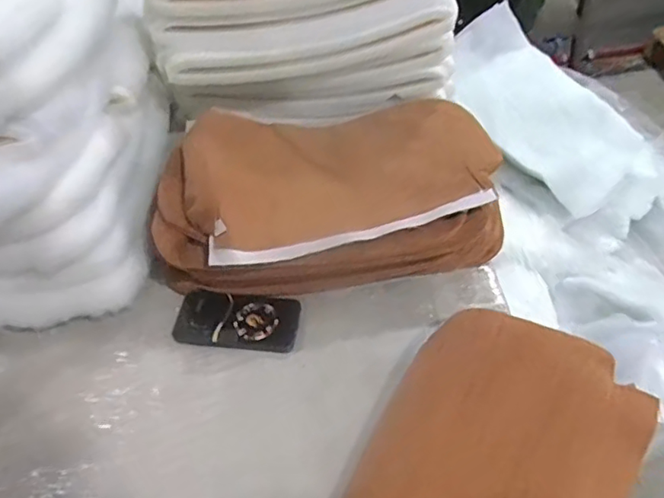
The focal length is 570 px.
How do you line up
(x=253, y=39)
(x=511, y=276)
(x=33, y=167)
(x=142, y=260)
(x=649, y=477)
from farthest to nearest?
(x=649, y=477)
(x=511, y=276)
(x=253, y=39)
(x=142, y=260)
(x=33, y=167)

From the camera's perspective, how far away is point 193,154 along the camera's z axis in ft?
2.527

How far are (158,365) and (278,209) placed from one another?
0.269 metres

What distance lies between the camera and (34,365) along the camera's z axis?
2.462 feet

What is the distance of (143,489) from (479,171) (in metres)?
0.570

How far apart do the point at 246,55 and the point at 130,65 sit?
17.7 centimetres

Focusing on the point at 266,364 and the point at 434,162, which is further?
the point at 434,162

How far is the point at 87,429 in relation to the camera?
2.250 feet

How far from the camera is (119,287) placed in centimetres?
76.9

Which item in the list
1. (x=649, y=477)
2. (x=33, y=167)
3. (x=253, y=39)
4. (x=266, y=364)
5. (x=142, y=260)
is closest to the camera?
(x=33, y=167)

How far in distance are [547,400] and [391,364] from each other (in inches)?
7.83

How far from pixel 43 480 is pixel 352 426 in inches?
14.42

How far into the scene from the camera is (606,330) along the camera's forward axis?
110.8 centimetres

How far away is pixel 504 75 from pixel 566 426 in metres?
0.993

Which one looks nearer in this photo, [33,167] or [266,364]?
[33,167]

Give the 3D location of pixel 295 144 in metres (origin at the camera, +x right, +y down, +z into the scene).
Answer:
(-0.057, -0.161, 0.877)

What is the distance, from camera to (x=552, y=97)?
1.313 m

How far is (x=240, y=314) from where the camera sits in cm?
77.8

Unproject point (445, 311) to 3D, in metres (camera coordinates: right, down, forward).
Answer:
(0.155, 0.086, 0.782)

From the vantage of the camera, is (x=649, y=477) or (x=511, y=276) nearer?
(x=511, y=276)

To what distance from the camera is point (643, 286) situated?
117.7 centimetres

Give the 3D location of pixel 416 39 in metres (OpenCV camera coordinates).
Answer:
(0.136, -0.336, 0.920)

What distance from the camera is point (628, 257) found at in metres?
1.279
